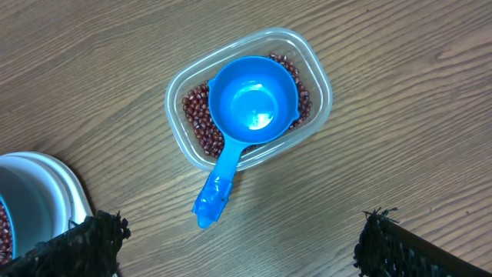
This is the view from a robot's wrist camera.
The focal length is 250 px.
To line the gripper up with the tub at (319,77) in its own frame, it must move 1 inch up.
In this image, the tub at (319,77) sits on the gripper's right.
Moving straight along its axis, the tool tip reaches the level of the scoop at (254,100) after 8 inches.
The approach-axis offset between the TCP and the tub at (319,77) is 7 inches.
